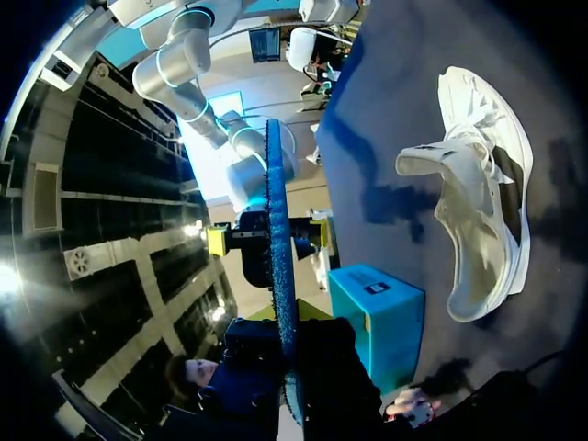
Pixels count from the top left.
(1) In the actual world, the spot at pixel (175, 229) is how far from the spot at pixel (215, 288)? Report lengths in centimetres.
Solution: Best guess: 237.6 centimetres.
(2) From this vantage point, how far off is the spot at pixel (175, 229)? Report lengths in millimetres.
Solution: It's about 4324 millimetres away.
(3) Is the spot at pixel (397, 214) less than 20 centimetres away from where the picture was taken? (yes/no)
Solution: no
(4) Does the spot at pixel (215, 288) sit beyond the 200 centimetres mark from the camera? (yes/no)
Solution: yes
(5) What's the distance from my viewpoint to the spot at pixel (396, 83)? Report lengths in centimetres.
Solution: The depth is 26.7 centimetres.
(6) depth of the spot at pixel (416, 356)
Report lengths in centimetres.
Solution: It's about 32.3 centimetres away.
